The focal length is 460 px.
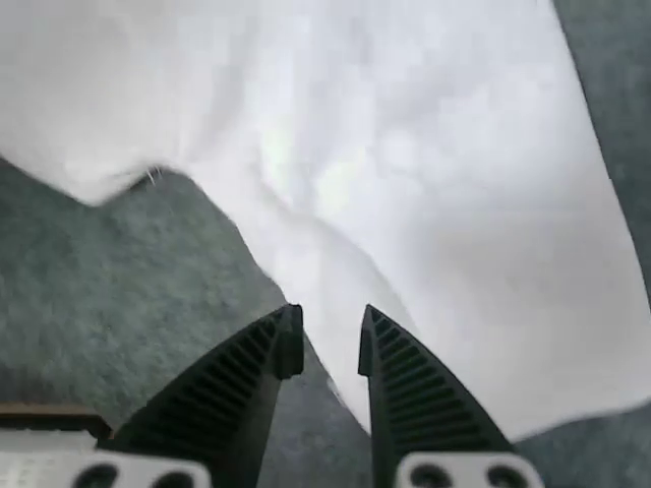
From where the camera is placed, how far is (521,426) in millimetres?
251

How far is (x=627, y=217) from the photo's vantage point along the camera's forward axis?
0.659 ft

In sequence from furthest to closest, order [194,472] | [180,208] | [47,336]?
1. [47,336]
2. [180,208]
3. [194,472]

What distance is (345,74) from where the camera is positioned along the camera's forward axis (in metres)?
0.177

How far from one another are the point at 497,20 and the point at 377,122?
0.184ft

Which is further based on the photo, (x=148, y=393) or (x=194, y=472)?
(x=148, y=393)

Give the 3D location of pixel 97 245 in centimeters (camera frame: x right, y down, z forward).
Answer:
(-10.7, 0.0, 20.7)

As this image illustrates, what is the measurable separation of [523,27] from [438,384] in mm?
139

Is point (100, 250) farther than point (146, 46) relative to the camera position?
Yes

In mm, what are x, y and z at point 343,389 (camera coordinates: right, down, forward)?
(4, 76, 241)

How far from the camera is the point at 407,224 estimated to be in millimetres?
202

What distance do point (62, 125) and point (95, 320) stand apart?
93 millimetres

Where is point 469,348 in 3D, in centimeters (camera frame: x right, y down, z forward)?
(6.7, 5.2, 23.0)

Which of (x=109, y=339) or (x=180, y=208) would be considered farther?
(x=109, y=339)

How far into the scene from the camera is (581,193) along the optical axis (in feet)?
0.645

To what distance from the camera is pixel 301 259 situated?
0.687ft

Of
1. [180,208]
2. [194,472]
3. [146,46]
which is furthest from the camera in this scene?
[180,208]

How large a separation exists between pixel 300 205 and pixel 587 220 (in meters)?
0.126

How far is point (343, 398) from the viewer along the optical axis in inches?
9.56

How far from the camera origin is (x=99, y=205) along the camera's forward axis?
19.9cm

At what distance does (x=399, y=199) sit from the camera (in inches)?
7.78

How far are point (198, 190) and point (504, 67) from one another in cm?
13.2

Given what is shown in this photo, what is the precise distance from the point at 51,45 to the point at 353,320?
169 mm
